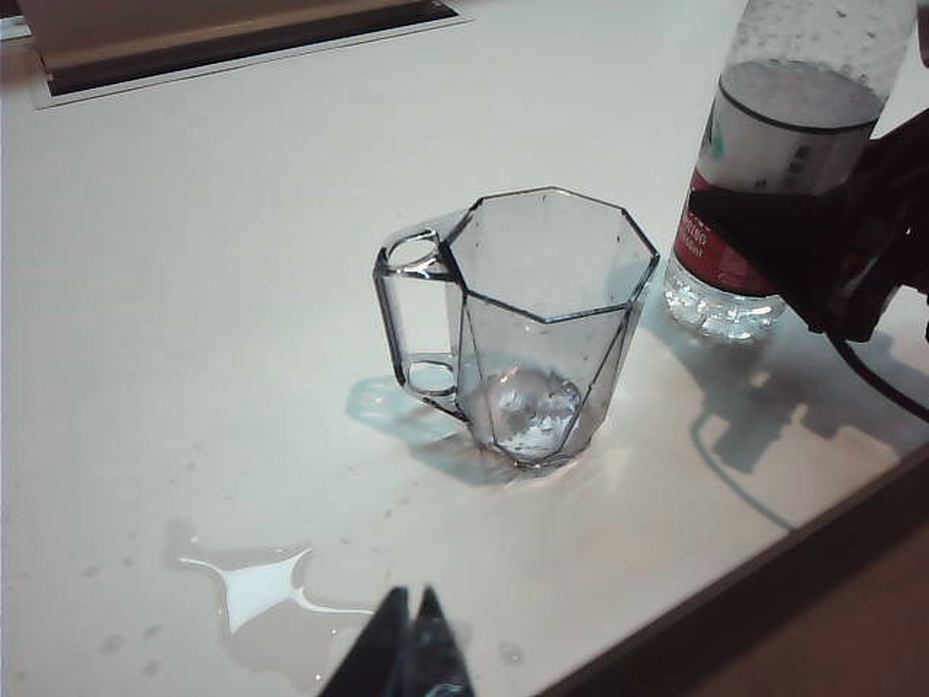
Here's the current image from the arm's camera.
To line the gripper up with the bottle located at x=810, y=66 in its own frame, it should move 13.6 centimetres right and 5.1 centimetres up.
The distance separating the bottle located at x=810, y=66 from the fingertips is 25.9 centimetres.
